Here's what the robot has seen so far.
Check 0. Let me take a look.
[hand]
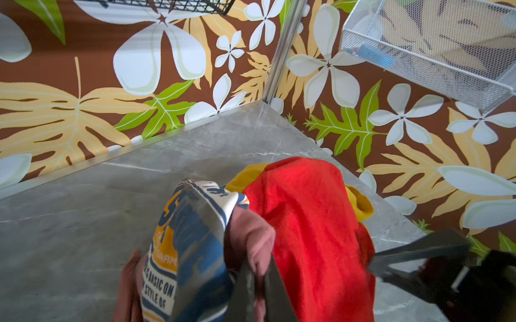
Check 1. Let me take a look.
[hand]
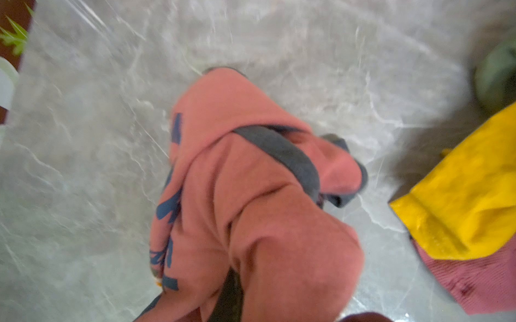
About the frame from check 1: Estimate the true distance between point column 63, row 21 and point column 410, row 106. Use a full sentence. Taking depth into account, point column 63, row 21 and point column 410, row 106 are 48.5 centimetres apart.
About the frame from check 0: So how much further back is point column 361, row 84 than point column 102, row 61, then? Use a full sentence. The depth of point column 361, row 84 minus the depth of point column 102, row 61 comes out to 20.0 centimetres.
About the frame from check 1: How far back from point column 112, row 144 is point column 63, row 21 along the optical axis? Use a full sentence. The depth of point column 63, row 21 exceeds that of point column 112, row 144 by 4.2 centimetres.
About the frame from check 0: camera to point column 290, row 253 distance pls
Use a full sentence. Point column 290, row 253 has a depth from the camera of 13.6 centimetres.
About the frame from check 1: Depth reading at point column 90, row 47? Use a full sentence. The depth of point column 90, row 47 is 25.6 centimetres.
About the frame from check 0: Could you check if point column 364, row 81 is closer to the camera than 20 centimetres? No.
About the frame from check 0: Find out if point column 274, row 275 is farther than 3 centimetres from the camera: Yes.
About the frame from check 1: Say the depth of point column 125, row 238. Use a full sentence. The distance from the camera to point column 125, row 238 is 20.5 centimetres.
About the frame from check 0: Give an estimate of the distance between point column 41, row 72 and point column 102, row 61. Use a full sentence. Going straight from point column 41, row 72 to point column 102, row 61 covers 7.3 centimetres.
